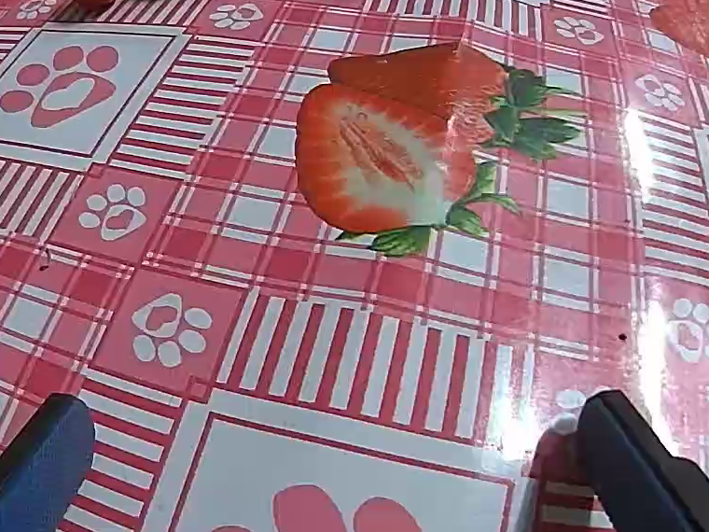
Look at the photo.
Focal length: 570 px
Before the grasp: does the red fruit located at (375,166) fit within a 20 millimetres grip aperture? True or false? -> false
